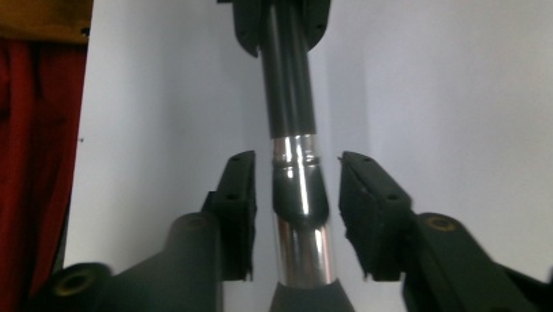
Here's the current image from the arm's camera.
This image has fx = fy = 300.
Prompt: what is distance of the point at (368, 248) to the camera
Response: That's 0.075m.

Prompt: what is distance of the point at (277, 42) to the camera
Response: That's 0.085m.

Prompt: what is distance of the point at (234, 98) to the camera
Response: That's 0.158m.

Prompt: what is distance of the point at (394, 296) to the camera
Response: That's 0.148m.

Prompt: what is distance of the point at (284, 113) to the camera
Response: That's 0.084m.

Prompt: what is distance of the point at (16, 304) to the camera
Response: That's 0.203m.

